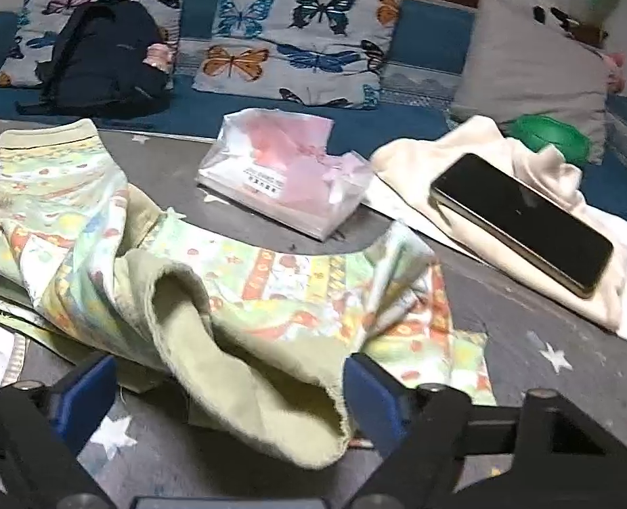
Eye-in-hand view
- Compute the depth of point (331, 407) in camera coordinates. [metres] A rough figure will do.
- 0.16 metres from the camera.
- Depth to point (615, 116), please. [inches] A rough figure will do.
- The camera is 61 inches from point (615, 116).
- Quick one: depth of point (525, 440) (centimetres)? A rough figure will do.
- Somewhere near 8 centimetres.
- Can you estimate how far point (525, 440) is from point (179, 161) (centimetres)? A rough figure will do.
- ~41 centimetres
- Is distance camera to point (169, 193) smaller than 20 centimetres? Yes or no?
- No
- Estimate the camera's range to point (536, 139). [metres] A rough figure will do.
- The camera is 1.41 metres from point (536, 139).
